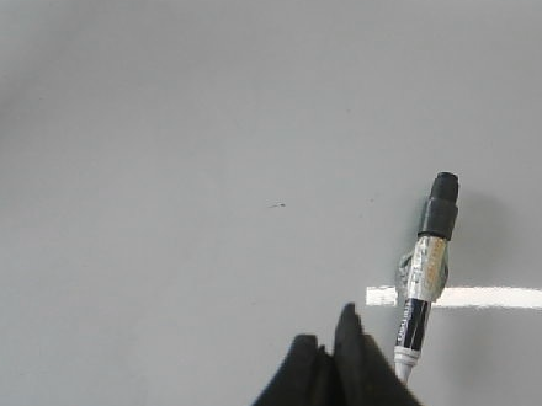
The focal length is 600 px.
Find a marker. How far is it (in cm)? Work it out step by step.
Pixel: (429, 255)
Edges: (409, 372), (445, 173)
Apparent size = √((445 − 409)² + (372 − 173)²) = 202 px
True size ≈ 11.9 cm
Distance from the camera = focal length × true size / apparent size = 600 × 11.9 / 202 = 35.3 cm
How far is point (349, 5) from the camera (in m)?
0.402
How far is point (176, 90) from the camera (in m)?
0.390
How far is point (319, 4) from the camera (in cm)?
40.2
